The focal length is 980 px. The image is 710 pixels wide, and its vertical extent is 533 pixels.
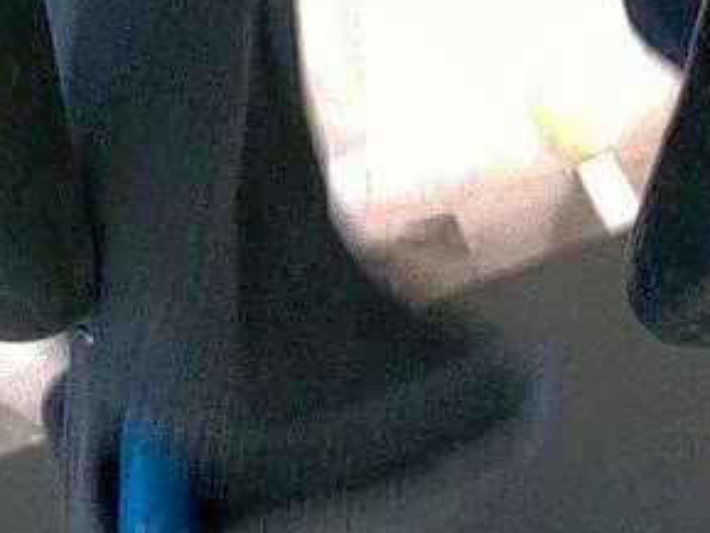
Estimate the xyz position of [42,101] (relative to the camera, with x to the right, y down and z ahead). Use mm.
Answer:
(-24, -12, 76)

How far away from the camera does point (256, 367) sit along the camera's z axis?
9.2 cm

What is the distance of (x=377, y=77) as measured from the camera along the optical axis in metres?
0.96

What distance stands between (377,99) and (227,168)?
2.876 feet

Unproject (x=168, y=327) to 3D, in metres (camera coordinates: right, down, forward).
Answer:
(-0.018, 0.006, 0.094)

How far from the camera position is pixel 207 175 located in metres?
0.11

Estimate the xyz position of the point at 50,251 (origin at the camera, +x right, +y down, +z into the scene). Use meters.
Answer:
(-0.026, -0.001, 0.085)

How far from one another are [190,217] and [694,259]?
0.05 metres

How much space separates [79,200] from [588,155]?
3.268 ft

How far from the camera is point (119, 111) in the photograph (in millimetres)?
108

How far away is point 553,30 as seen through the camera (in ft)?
3.14

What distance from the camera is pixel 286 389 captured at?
0.297ft

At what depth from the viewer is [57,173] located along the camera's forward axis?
0.269 feet

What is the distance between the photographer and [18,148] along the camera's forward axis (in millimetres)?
72

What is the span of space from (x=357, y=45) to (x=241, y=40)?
2.732 feet

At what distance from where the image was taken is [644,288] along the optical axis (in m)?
0.11

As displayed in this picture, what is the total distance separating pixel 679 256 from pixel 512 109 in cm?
92.5
